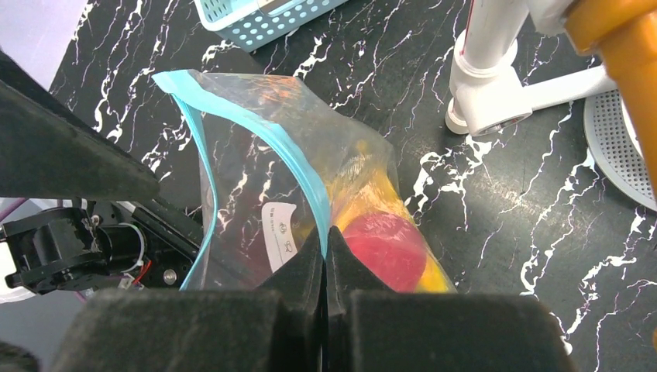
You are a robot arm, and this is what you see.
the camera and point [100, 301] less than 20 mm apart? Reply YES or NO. NO
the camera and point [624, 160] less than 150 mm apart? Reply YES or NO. NO
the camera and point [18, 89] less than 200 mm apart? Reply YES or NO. YES
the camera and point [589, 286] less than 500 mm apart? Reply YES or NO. YES
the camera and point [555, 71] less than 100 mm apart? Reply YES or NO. NO
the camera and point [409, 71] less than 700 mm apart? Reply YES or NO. YES
